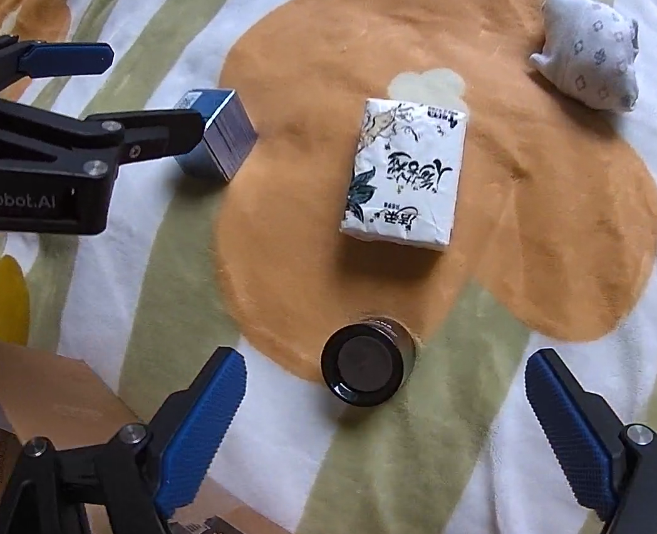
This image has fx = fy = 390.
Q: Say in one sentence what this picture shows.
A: Black and blue robot grippers are over a patterned cloth with a few small objects on it, including a dark round container and a white printed pack.
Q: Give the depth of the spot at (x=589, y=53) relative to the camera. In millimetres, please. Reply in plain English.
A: Around 143 millimetres.
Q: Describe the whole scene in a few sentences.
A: A soft cloth with green and white stripes and large orange shapes covers the surface. On it are a white pack with dark printing, a small blue box, a dark round container and a pale patterned bundle, with part of a cardboard box at the lower left. Two blue-padded gripper fingers reach in from the bottom, and another black robot gripper comes in from the left.
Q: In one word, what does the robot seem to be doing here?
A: Grasping
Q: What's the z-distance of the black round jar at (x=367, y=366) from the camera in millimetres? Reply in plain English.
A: Roughly 150 millimetres from the viewpoint.
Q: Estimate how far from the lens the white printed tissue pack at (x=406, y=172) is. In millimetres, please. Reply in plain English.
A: 160 millimetres or so.
